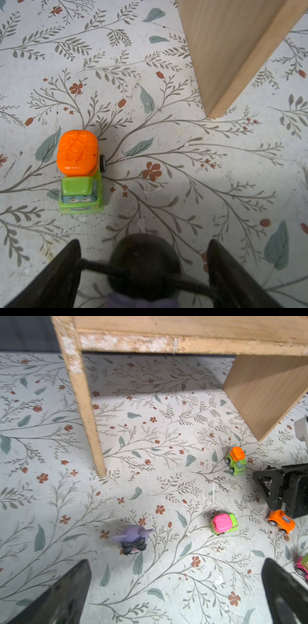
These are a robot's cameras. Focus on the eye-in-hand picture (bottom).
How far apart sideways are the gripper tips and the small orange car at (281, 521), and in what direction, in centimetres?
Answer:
right: 20.0 centimetres
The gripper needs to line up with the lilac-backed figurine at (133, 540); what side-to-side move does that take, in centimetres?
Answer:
left: 5.2 centimetres
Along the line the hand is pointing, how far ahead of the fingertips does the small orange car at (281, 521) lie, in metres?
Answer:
0.183 metres
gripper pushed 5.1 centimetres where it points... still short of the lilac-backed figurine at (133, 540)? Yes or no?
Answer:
yes
